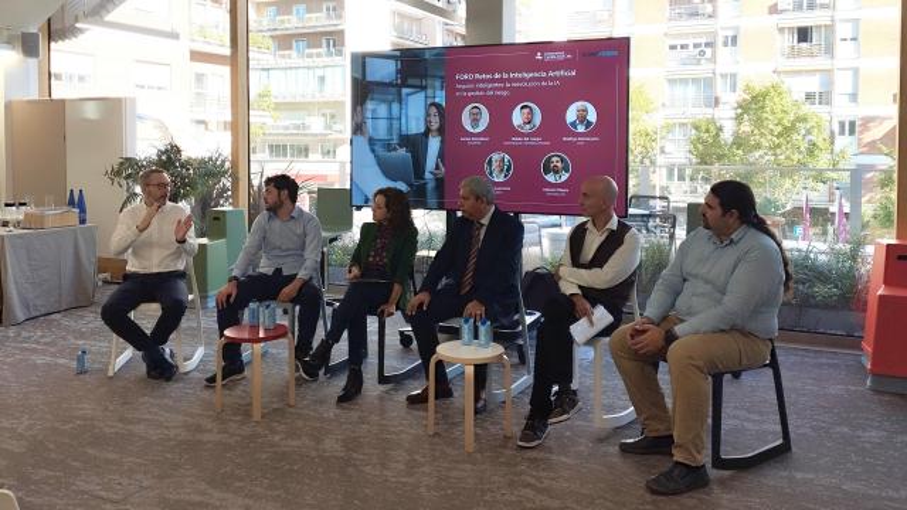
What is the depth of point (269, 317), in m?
4.25
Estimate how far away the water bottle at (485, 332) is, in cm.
386.7
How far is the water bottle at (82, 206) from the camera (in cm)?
682.4
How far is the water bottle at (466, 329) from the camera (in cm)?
390.8
